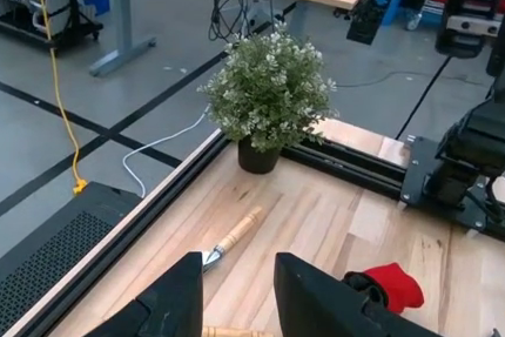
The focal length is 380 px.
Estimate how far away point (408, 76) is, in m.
2.970
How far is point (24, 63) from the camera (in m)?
2.654
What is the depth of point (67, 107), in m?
2.305
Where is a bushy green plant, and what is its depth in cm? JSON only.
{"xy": [267, 91], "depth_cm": 51.2}
